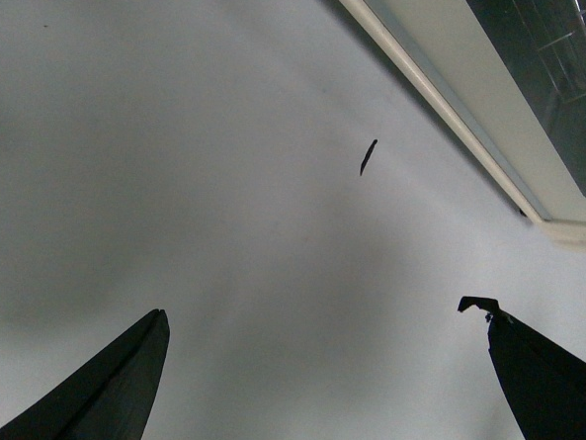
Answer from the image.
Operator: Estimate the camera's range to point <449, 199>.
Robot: Around 27 centimetres
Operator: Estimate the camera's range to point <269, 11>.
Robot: Around 17 centimetres
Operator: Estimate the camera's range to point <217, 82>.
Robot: Around 16 centimetres
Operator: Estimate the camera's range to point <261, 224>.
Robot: Around 17 centimetres
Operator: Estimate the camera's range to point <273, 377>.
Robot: Around 18 centimetres
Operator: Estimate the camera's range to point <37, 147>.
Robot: Around 12 centimetres
